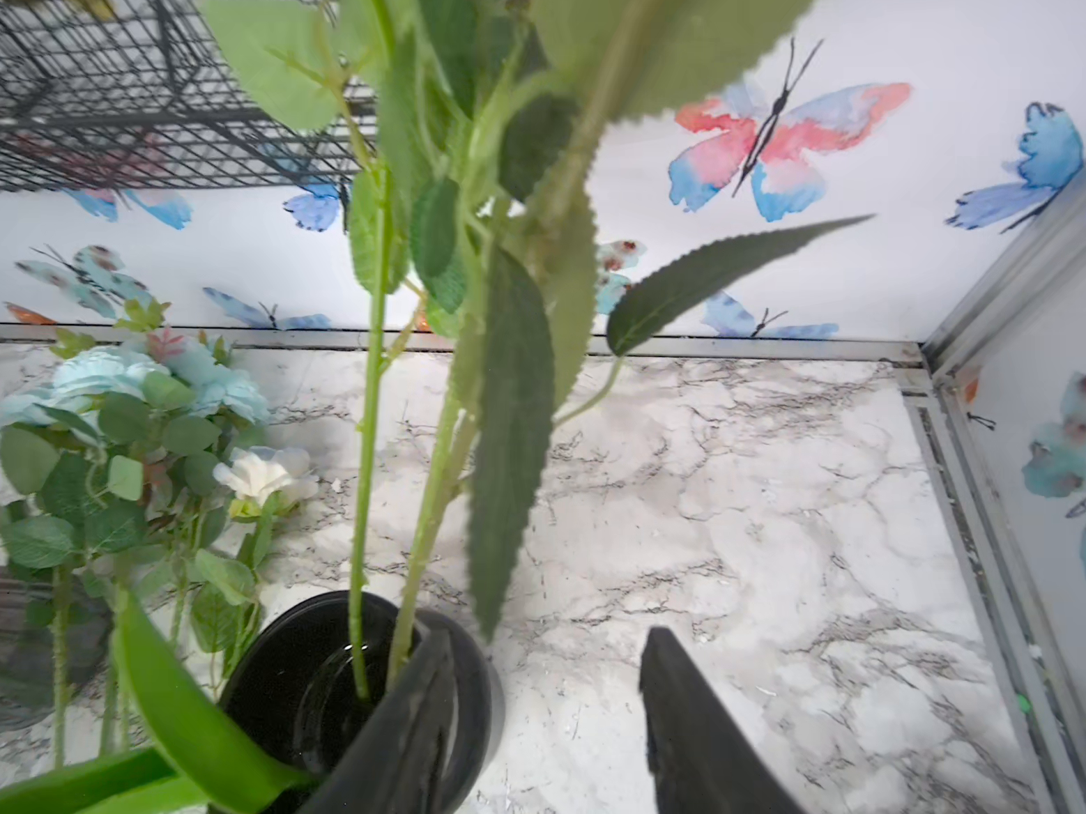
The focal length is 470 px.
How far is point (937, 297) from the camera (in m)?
0.42
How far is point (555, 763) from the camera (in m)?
0.32
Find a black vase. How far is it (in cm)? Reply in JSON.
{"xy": [287, 696], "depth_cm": 21.1}
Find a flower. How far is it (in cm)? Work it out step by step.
Location: (263, 470)
Edge pixels: (264, 447), (264, 502)
Span in the image = 502 - 447 = 55 px
Real span: about 4.3 cm
Depth = focal length * real span / span in the image = 470 * 4.3 / 55 = 36.7 cm
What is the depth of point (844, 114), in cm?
30.9
